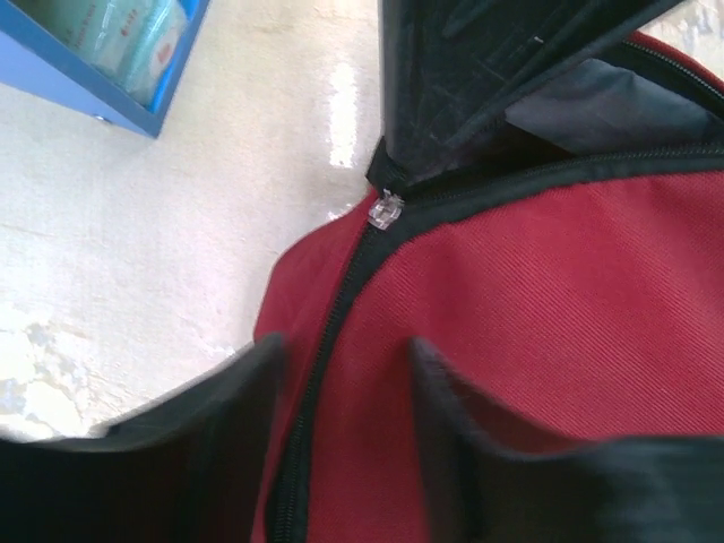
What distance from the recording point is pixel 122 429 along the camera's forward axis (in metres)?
0.072

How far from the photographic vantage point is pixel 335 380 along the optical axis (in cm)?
14.6

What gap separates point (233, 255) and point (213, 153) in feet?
0.233

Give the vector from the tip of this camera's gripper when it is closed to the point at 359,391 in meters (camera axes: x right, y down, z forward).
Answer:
(0.005, 0.014, -0.002)

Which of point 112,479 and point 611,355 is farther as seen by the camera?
point 611,355

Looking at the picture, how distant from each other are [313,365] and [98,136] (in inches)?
10.31

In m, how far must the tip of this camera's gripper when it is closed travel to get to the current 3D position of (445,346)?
0.034

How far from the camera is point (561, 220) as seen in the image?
6.19 inches

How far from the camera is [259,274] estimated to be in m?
0.298

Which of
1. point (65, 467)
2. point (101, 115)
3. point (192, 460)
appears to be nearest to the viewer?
point (65, 467)

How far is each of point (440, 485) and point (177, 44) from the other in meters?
0.309

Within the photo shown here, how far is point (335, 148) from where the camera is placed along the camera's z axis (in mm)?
301

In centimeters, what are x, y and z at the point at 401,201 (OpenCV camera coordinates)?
(1.0, -2.3, 13.6)

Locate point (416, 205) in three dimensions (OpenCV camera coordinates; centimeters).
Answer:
(1.6, -2.3, 14.5)

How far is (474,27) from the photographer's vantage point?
0.282ft

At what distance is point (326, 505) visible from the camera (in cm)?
15.0

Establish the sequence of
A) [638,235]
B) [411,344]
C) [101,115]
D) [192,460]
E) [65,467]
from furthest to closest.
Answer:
[101,115] → [638,235] → [411,344] → [192,460] → [65,467]

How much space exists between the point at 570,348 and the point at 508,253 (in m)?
0.040

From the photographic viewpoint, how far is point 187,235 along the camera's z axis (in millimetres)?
298

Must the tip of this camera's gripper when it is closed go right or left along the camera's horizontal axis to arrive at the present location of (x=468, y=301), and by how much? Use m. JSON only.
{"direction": "right", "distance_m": 0.042}

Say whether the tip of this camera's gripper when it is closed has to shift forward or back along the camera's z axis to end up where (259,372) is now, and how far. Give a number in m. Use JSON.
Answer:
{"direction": "back", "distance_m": 0.035}

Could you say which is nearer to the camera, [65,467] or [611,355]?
[65,467]

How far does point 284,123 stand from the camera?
11.84 inches

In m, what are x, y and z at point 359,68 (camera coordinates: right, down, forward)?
(-0.007, -0.142, 0.302)

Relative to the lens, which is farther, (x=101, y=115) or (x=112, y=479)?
(x=101, y=115)

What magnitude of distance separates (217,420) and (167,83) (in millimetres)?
278

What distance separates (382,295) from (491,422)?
70 millimetres
